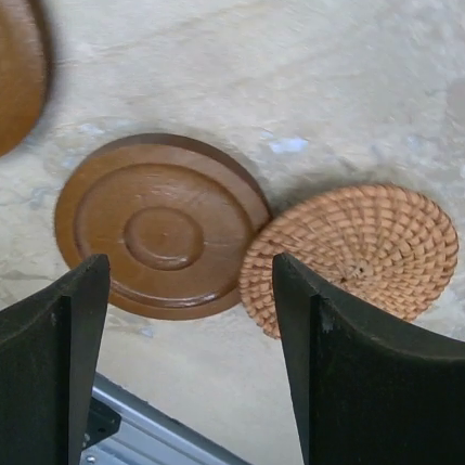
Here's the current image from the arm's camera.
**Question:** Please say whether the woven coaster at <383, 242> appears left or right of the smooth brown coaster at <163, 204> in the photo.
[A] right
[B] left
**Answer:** [A]

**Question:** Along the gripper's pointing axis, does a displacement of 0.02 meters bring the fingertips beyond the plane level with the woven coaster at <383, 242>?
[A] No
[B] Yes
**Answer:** [A]

